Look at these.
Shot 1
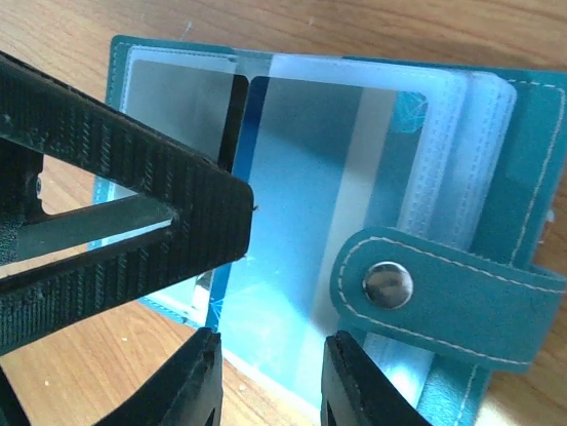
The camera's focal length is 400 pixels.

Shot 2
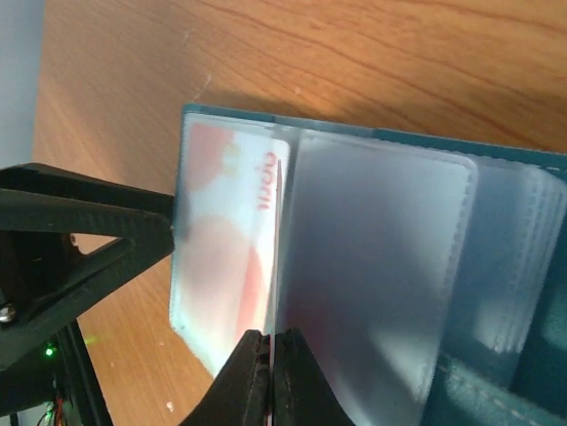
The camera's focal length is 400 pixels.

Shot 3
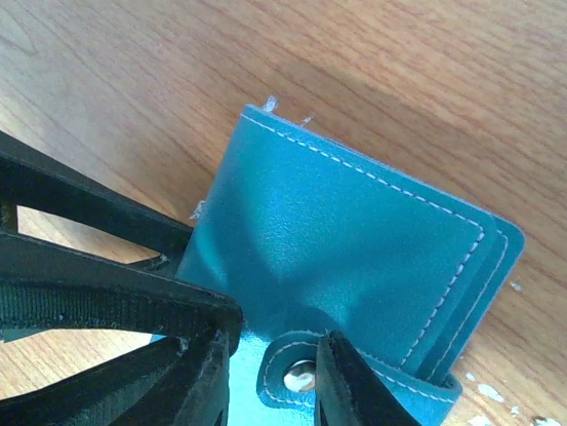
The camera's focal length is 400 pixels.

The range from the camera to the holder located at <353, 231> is 3.8 in.
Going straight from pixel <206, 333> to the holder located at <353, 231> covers 1.6 in.
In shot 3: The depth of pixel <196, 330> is 3.6 in.
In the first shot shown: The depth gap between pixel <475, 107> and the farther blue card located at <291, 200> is 0.9 in.
